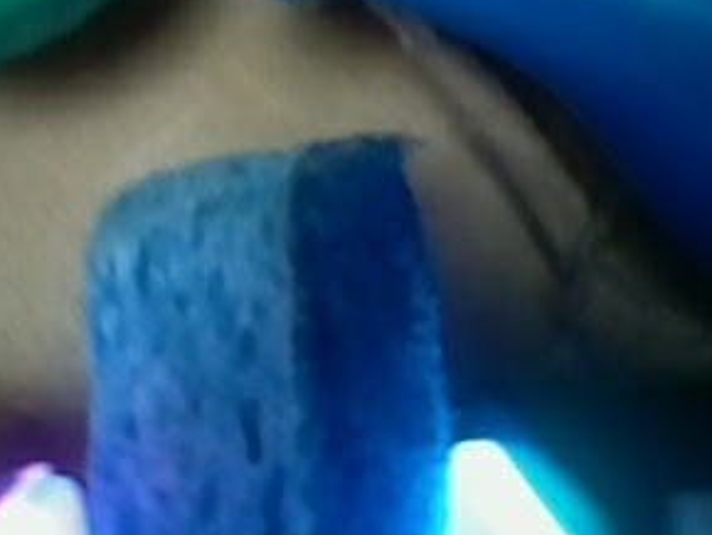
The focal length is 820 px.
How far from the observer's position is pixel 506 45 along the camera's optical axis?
0.055 meters

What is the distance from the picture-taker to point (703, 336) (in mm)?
74

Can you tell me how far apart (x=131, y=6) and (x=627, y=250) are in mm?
48

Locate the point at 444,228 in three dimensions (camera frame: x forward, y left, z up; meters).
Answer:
(0.072, -0.008, 0.003)

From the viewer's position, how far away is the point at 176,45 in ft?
0.230

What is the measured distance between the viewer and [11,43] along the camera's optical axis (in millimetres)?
56

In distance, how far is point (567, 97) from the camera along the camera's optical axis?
2.22 inches

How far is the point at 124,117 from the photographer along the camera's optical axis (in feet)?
0.230

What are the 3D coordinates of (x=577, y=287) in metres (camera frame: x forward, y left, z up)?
(0.073, -0.019, -0.002)

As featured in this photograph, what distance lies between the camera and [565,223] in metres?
0.072

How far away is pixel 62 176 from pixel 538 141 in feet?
0.136

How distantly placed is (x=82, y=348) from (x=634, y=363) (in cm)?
4.8

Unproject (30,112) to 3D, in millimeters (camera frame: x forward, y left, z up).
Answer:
(70, 29, 14)

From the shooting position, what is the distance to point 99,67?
7.0 centimetres

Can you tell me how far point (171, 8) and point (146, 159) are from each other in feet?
0.045

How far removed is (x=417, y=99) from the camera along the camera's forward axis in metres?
0.071
